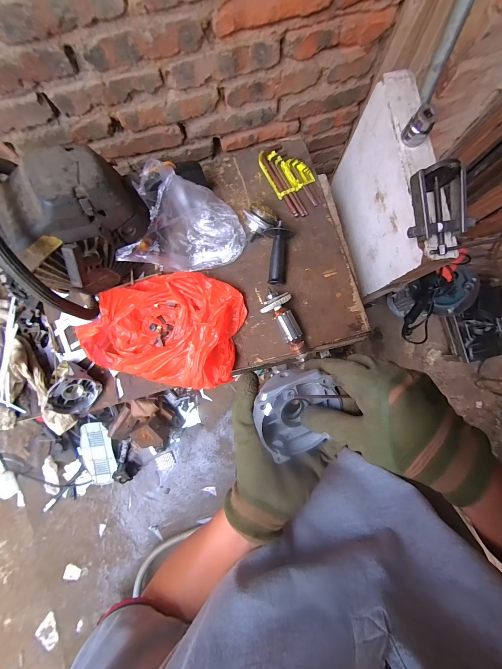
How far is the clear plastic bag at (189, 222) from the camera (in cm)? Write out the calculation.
Endpoints: (139, 194), (242, 226)
Real size ≈ 21.5 cm
Apparent size = √((242 − 139)² + (226 − 194)²) = 108 px
Focal length ≈ 260 px
Distance from the camera = focal length × real size / apparent size = 260 × 21.5 / 108 = 51.8 cm
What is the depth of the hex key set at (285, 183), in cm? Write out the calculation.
Endpoints: (264, 150), (304, 216)
Real size ≈ 17.5 cm
Apparent size = √((304 − 264)² + (216 − 150)²) = 77 px
Distance from the camera = focal length × real size / apparent size = 260 × 17.5 / 77 = 59.1 cm
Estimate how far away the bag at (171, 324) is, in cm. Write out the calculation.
Endpoints: (76, 327), (242, 326)
Real size ≈ 34.4 cm
Apparent size = √((242 − 76)² + (327 − 326)²) = 166 px
Distance from the camera = focal length × real size / apparent size = 260 × 34.4 / 166 = 53.9 cm
